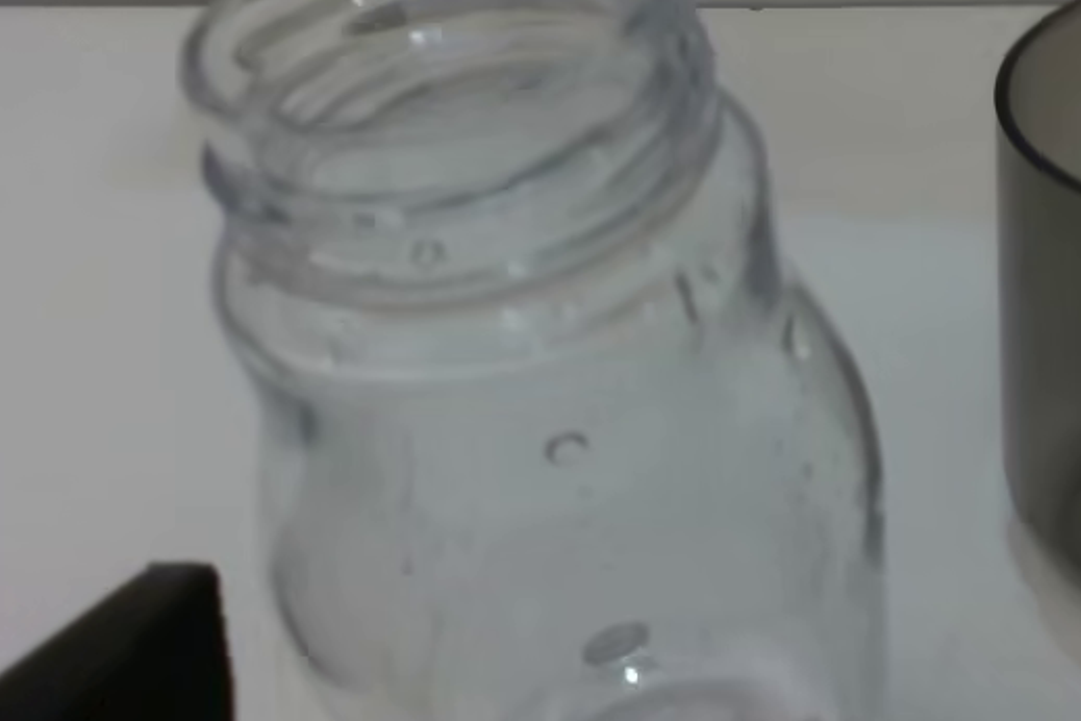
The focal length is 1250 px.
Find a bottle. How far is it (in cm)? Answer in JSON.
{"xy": [538, 415], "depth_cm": 29.5}
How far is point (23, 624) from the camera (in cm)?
27.4
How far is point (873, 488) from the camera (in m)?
0.261
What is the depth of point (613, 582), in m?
0.253
